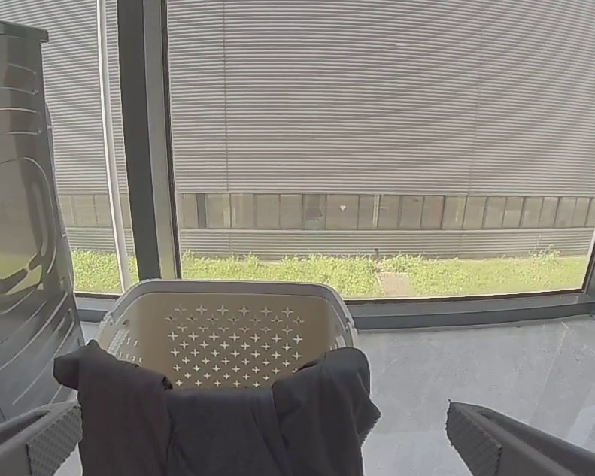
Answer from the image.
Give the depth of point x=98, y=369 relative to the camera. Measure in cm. About 45.7 cm
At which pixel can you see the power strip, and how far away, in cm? This photo doesn't show any power strip.
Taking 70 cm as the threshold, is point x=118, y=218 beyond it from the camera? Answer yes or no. Yes
